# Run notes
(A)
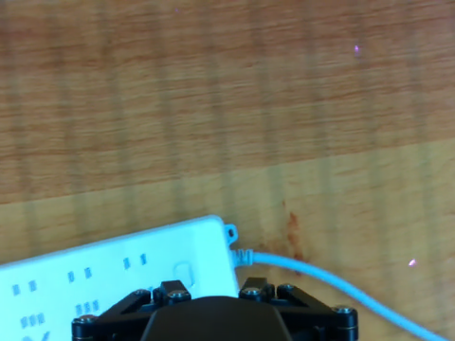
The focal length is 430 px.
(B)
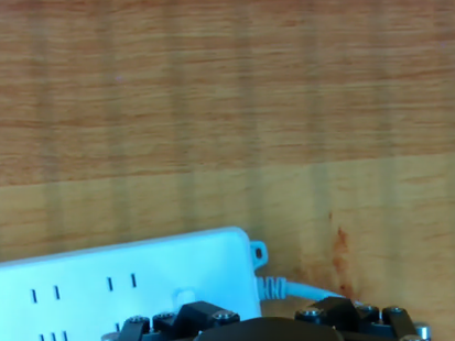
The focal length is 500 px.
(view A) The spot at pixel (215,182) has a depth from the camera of 34.7 centimetres.
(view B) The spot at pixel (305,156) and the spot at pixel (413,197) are 6.9 centimetres apart.
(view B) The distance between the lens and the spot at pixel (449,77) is 28.3 centimetres.
